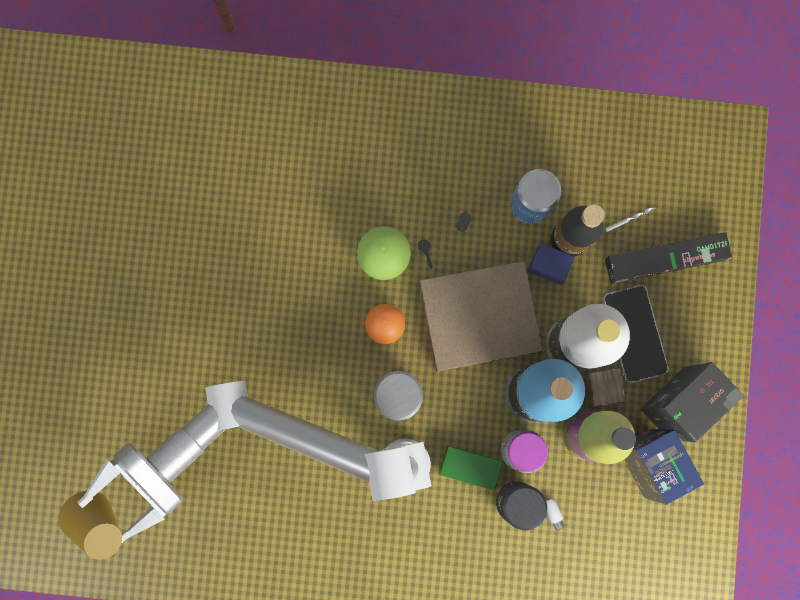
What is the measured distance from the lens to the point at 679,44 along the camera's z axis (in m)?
2.863

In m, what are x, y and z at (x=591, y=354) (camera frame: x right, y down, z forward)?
(0.266, 0.076, 1.662)

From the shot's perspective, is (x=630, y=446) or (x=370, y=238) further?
(x=370, y=238)

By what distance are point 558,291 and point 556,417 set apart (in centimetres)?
31.9

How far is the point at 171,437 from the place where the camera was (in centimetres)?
174.3

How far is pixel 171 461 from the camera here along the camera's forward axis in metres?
1.727

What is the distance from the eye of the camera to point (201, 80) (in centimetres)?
195.4

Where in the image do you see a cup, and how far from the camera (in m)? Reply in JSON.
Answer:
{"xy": [91, 525], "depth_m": 1.675}

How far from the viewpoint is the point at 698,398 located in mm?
1746

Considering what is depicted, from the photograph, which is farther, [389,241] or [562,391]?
[389,241]

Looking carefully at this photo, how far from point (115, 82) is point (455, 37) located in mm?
1119

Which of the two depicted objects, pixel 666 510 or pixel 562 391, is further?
pixel 666 510

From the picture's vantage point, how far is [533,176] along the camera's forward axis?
182.1 cm

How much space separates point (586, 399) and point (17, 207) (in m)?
0.964

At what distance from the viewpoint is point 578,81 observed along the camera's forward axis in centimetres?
285.1

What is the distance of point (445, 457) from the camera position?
186.3cm

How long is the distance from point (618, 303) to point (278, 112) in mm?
631

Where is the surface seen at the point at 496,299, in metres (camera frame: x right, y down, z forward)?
(0.152, -0.001, 1.890)
